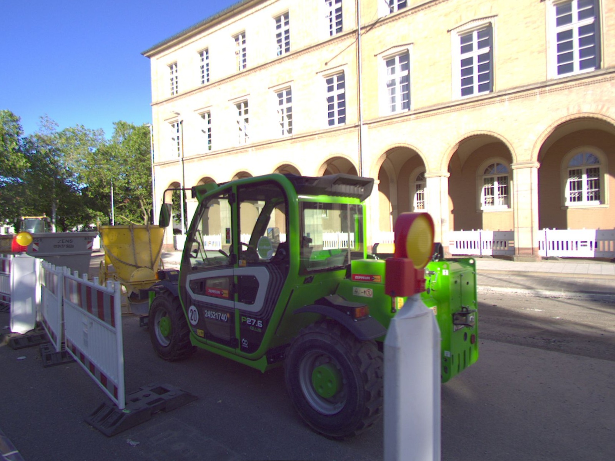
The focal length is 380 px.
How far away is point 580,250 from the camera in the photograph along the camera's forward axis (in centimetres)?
1383

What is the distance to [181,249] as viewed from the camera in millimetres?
3955

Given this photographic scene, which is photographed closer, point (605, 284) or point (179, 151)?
point (605, 284)

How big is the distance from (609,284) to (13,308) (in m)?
13.3

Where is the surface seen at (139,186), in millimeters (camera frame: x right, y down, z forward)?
(-19912, -5000, 44059)

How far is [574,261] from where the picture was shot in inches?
522

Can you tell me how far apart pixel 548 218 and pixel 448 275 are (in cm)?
1591

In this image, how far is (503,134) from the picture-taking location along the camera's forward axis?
14212 mm

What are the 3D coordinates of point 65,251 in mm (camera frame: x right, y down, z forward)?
(-7569, 620, 11504)

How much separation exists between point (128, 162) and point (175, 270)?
43.4 meters

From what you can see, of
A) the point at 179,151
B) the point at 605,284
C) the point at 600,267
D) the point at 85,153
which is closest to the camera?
the point at 605,284

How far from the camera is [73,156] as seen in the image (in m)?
41.1

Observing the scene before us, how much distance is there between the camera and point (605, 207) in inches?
595

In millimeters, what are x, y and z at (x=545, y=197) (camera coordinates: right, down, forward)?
(9600, -1299, 16205)

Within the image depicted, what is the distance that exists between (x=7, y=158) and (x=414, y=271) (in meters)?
35.4

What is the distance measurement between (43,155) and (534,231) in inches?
1534

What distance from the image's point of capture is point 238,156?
21.9 meters

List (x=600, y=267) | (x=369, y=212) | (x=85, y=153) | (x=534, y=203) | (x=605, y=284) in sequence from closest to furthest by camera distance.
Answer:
(x=369, y=212), (x=605, y=284), (x=600, y=267), (x=534, y=203), (x=85, y=153)

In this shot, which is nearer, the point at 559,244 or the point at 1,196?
the point at 559,244

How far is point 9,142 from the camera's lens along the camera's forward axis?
28400 mm

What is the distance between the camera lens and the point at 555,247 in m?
16.0

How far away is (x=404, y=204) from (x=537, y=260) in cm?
1440

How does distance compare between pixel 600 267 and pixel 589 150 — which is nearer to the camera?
pixel 600 267
